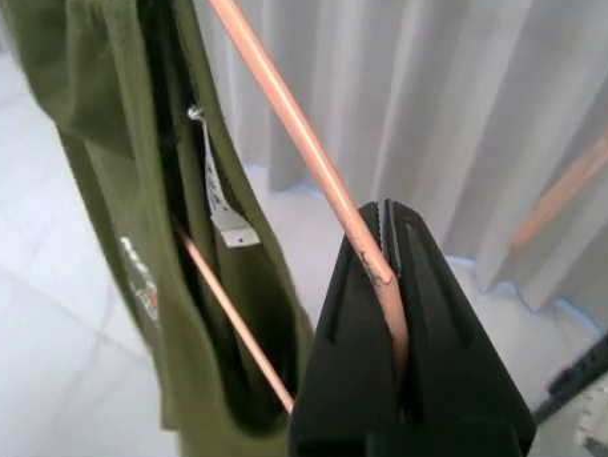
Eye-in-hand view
Operator: Work out how far point (120, 387) is from the camera's viewpoint.
A) 0.32 meters
B) 1.13 meters
C) 0.60 meters
Robot: B)
Operator: how far away is point (59, 331) from the camera in this shot
A) 0.18 meters
B) 0.34 meters
C) 0.64 meters
D) 1.23 meters
Robot: D)
Operator: Which has the larger distance to the camera, point (261, 160) or point (526, 135)?
A) point (526, 135)
B) point (261, 160)
Robot: B)
Operator: Determine whether point (520, 53) is positioned farther from the camera than point (57, 337).
A) Yes
B) No
Robot: B)
Operator: Tell me the distance from the viewpoint to point (498, 267).
A) 0.44 meters
B) 2.14 meters
C) 1.26 meters
D) 0.75 meters
Robot: C)
